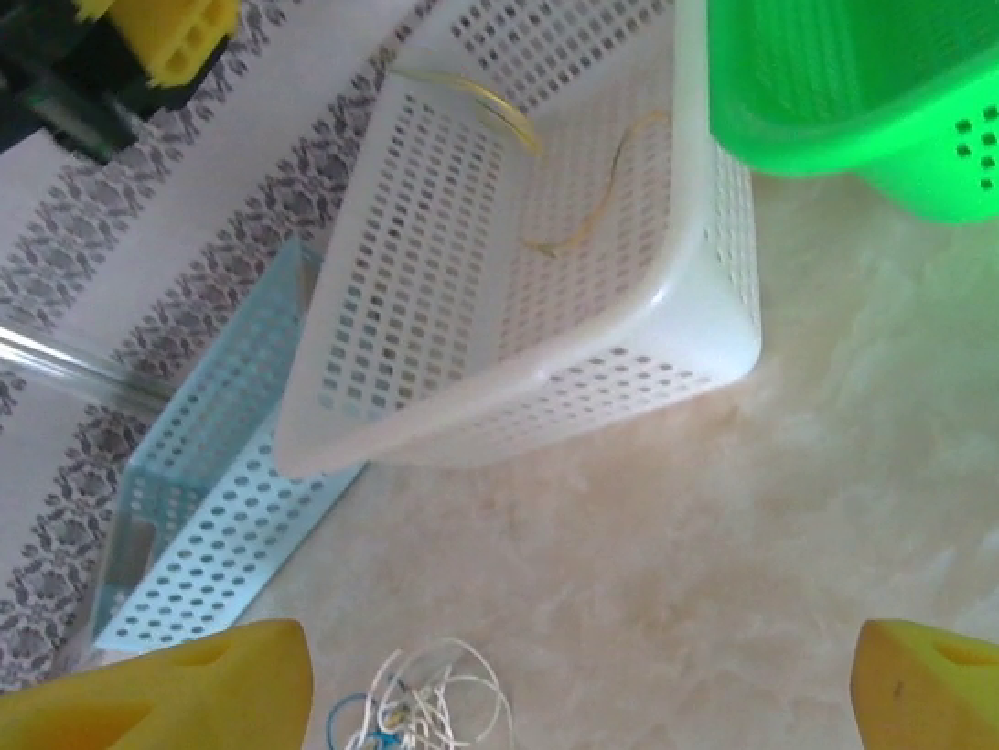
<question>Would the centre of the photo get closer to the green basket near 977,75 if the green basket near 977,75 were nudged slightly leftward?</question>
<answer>Yes</answer>
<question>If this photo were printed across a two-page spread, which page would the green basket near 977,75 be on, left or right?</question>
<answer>Right</answer>
